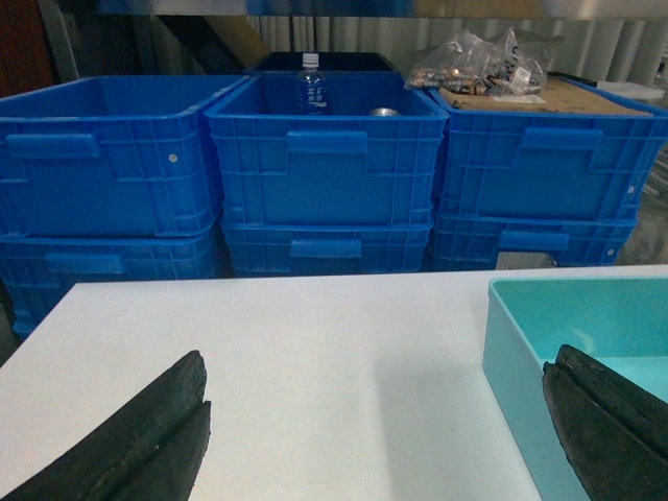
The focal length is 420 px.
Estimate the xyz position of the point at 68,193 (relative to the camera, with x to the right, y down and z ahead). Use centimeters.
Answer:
(-34.9, -8.8, 53.4)

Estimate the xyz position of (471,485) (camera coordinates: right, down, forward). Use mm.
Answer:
(99, 174, 329)

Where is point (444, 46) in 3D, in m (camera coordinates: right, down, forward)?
(0.181, -0.392, 0.761)

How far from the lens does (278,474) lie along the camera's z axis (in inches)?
13.24

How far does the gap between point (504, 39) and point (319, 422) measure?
74.8 centimetres

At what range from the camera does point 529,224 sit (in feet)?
2.119

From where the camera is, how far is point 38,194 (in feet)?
1.758

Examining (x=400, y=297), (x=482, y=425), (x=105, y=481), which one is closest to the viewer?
(x=105, y=481)

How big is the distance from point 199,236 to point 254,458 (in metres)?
0.321

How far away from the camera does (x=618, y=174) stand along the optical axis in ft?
2.000

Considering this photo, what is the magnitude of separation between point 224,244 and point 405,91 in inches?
18.01

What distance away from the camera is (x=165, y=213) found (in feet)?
1.798

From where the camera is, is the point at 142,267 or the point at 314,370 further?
the point at 142,267

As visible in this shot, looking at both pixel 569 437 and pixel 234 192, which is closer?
pixel 569 437

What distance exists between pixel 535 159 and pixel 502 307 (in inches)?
13.13

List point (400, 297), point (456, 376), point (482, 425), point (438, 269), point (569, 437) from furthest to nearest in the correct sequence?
point (438, 269) → point (400, 297) → point (456, 376) → point (482, 425) → point (569, 437)

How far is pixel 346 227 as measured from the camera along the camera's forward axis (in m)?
0.608

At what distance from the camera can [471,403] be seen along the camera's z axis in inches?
15.68

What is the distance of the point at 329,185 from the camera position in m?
0.578

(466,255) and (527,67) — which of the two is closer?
(466,255)

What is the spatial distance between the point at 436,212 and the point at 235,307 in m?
0.331

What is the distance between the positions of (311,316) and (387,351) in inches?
4.16

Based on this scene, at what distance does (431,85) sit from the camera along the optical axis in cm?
74.0
